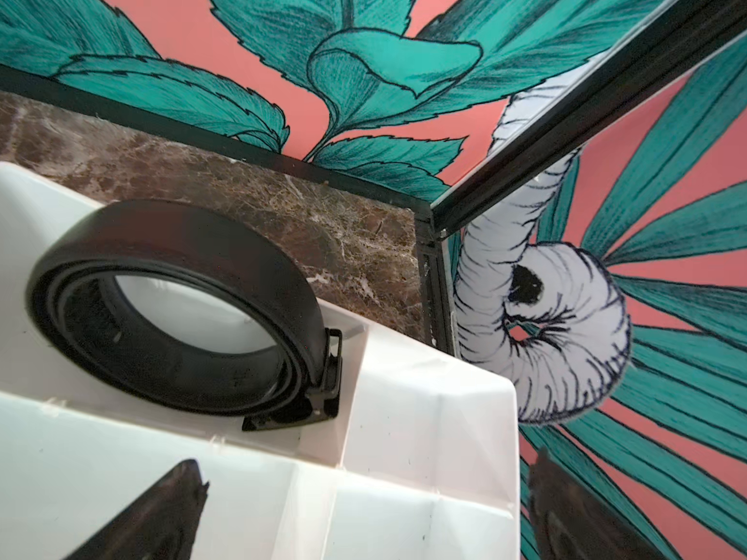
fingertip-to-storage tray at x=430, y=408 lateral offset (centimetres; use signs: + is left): -5
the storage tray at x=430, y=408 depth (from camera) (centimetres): 27
